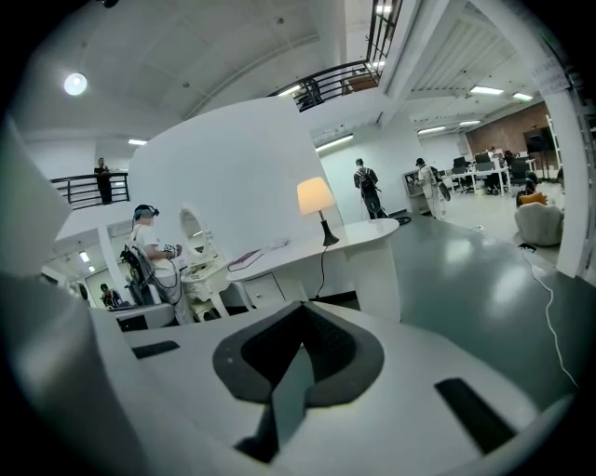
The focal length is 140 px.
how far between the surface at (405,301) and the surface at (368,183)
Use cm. 253
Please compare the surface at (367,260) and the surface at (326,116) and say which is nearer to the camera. surface at (367,260)
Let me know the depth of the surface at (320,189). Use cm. 69
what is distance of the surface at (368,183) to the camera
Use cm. 278
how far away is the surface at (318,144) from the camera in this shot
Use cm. 336
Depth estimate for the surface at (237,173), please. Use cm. 126
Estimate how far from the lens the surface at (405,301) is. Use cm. 97
